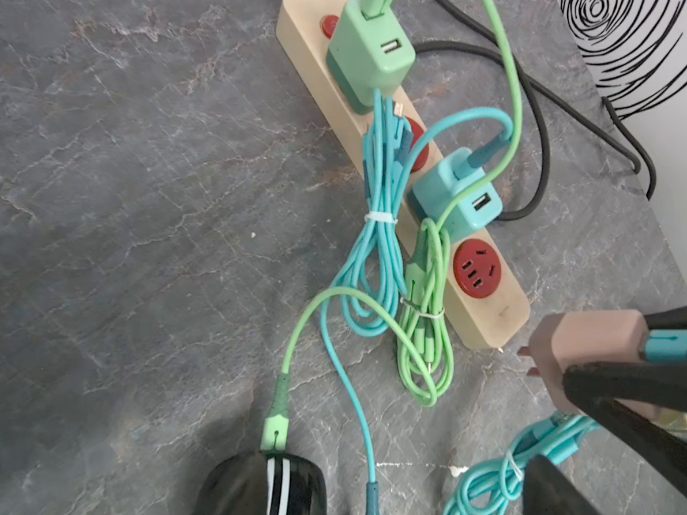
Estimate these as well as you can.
<question>Who is nearer to the camera, pixel (382, 387) or pixel (676, 393)?</question>
<answer>pixel (676, 393)</answer>
<question>Not the pixel distance, the real one: how far is pixel (382, 387) from pixel (666, 244)?</question>
<answer>~17.1 inches</answer>
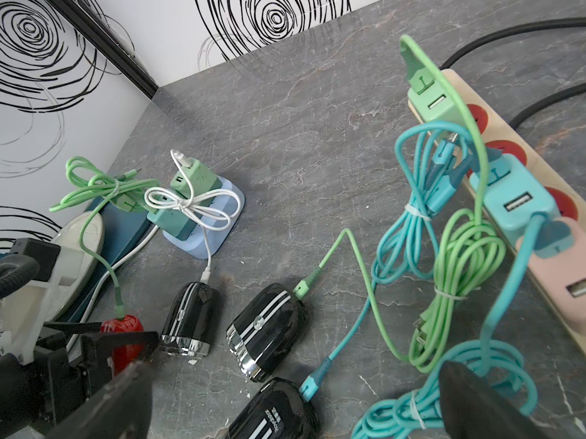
<question>Who is nearer to the camera, pixel (494, 249) or pixel (241, 37)?</question>
<answer>pixel (494, 249)</answer>
<question>Not the pixel distance, the real one: how far is pixel (241, 37) from pixel (180, 411)?</question>
<answer>~24.8 inches</answer>
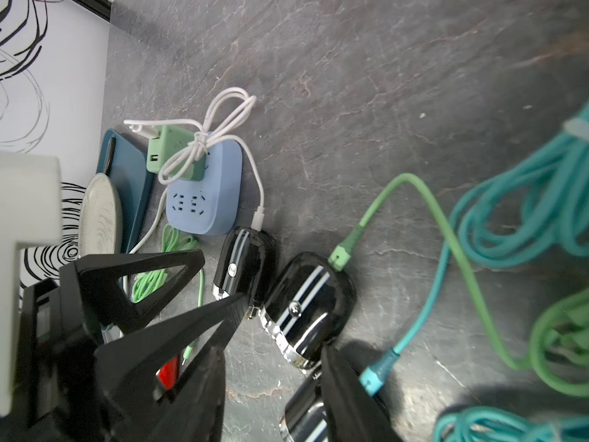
<question>Who is nearer to the camera, pixel (446, 356) or pixel (138, 41)?</question>
<answer>pixel (446, 356)</answer>
<question>Not the pixel distance, the real one: how far is pixel (138, 41) from pixel (446, 356)?</question>
<answer>~23.2 inches</answer>
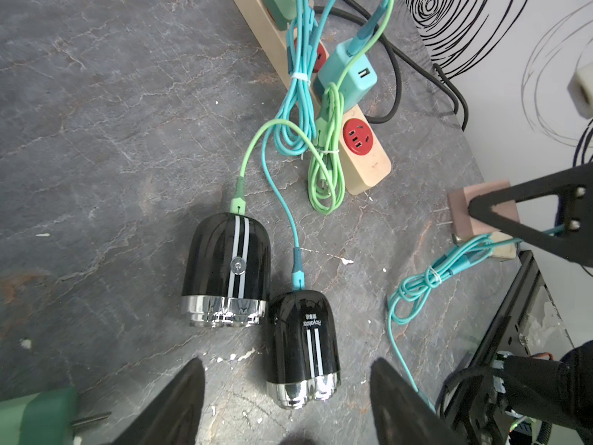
<question>Who is nearer to the camera, pixel (537, 410) or pixel (90, 134)?</question>
<answer>pixel (90, 134)</answer>
<question>Not the pixel distance, the real one: how far is pixel (90, 134) from pixel (447, 225)?</question>
<answer>~16.6 inches</answer>
